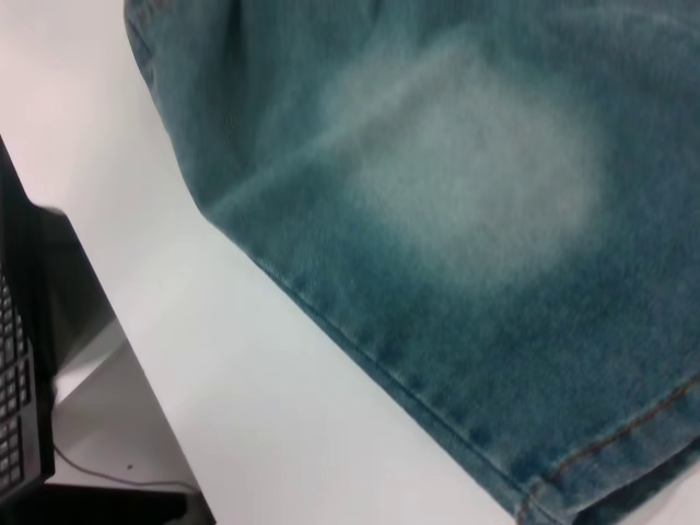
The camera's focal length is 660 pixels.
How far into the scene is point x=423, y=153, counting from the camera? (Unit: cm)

33.2cm

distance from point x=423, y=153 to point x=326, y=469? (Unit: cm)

15.9cm

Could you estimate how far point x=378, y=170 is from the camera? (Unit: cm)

34.3cm

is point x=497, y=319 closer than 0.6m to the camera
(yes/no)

yes

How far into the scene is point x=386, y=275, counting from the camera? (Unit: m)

0.318m

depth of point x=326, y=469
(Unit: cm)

30.3cm

